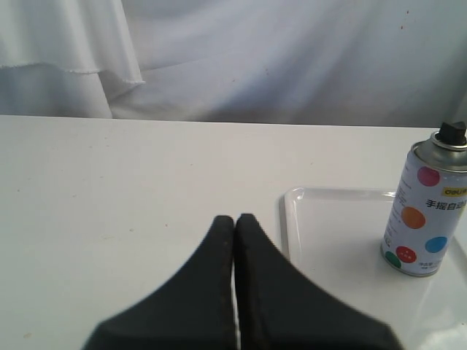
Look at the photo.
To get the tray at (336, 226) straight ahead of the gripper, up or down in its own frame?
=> Down.
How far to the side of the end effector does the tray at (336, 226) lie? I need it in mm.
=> 128mm right.
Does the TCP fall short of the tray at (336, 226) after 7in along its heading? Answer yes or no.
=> Yes.
